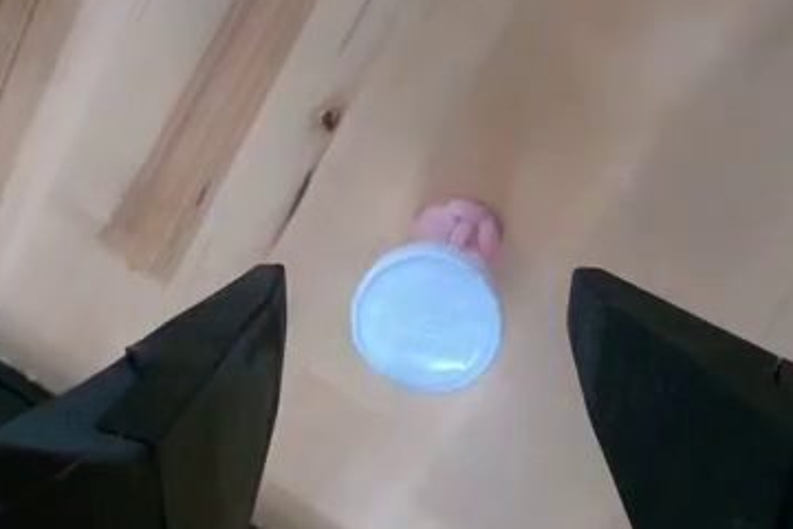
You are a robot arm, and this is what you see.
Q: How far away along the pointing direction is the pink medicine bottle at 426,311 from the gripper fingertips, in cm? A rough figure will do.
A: About 1 cm along the axis.
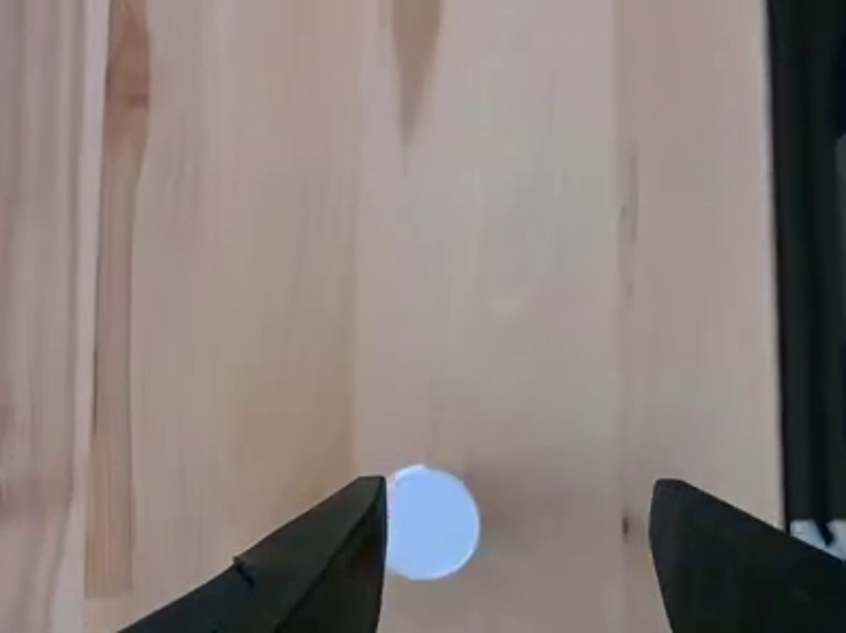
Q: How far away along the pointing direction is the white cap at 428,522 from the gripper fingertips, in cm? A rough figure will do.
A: About 5 cm along the axis.
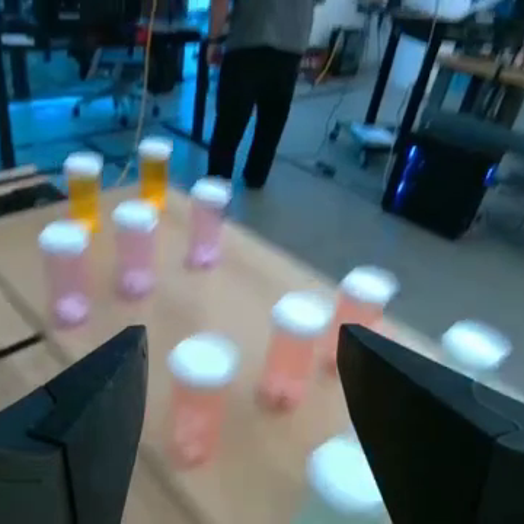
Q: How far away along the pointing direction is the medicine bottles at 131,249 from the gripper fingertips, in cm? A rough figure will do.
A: About 19 cm along the axis.
